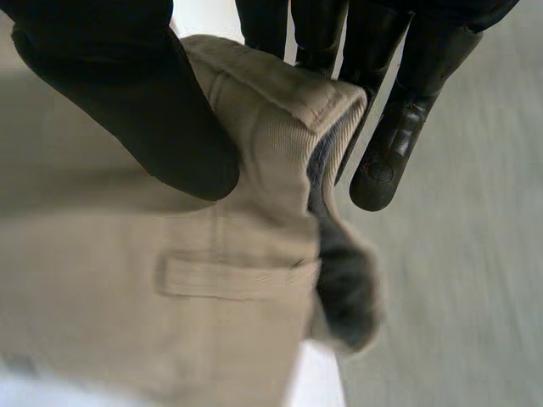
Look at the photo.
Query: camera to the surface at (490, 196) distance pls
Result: 21.3 inches
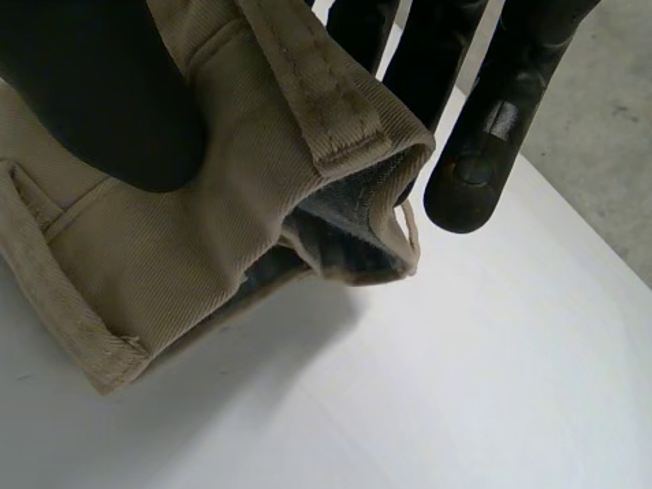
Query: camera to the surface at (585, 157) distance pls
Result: 24.9 inches
